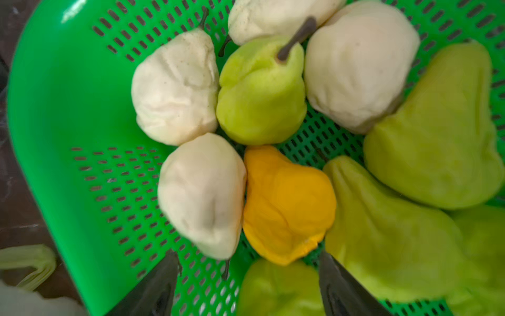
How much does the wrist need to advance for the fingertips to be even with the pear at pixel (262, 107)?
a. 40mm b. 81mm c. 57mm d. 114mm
c
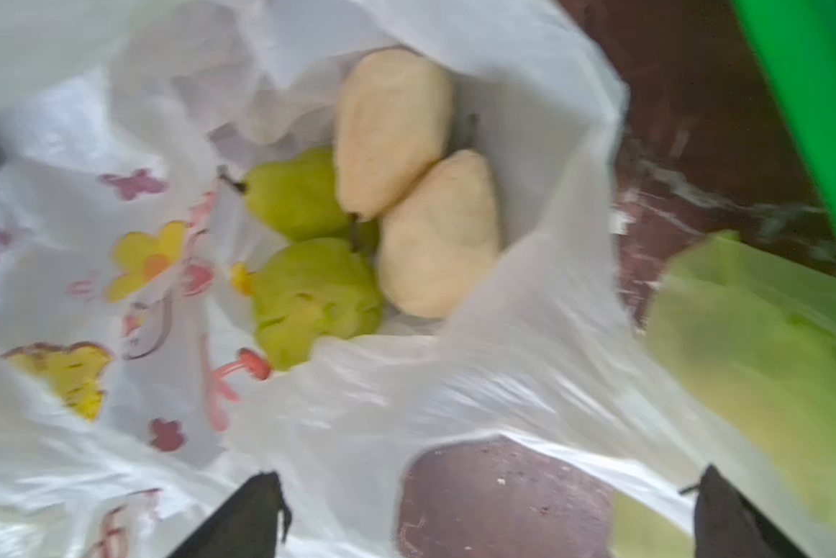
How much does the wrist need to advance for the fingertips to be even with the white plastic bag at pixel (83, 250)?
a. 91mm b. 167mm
a
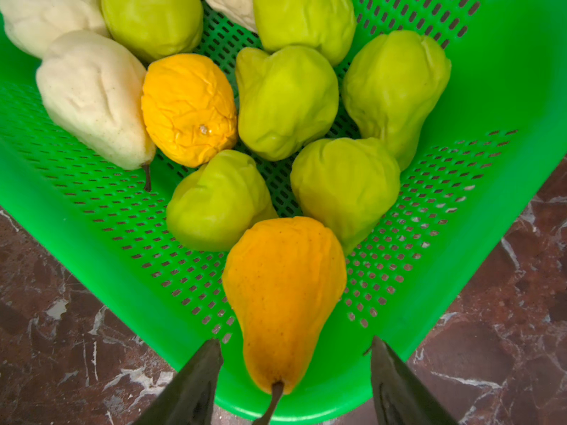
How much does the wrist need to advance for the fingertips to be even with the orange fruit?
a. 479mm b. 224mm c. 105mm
c
